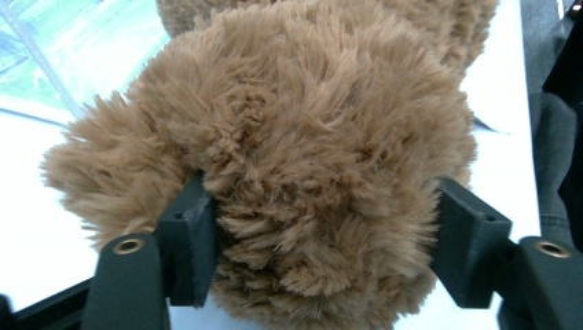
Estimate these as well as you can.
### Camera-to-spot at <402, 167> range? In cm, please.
7.5

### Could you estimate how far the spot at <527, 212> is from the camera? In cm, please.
17.5

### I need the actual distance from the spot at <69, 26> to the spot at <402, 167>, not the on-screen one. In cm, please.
35.9

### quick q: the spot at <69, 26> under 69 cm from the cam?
yes

